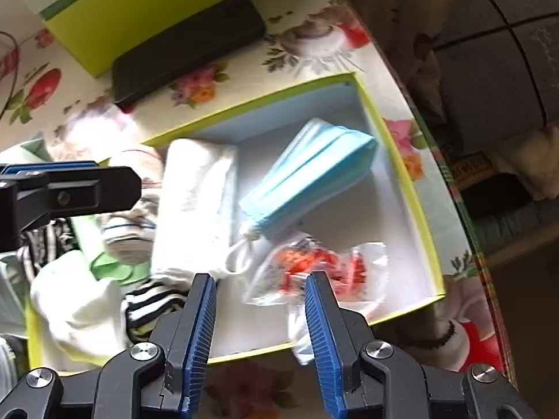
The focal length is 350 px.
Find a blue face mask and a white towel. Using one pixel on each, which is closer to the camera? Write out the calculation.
Blue face mask: at (326, 160), depth ≈ 19.5 cm
White towel: at (199, 183), depth ≈ 22.6 cm
Depths: 19.5 < 22.6
Answer: blue face mask
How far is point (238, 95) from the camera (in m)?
0.28
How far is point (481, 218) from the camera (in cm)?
46.3
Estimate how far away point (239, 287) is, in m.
0.22
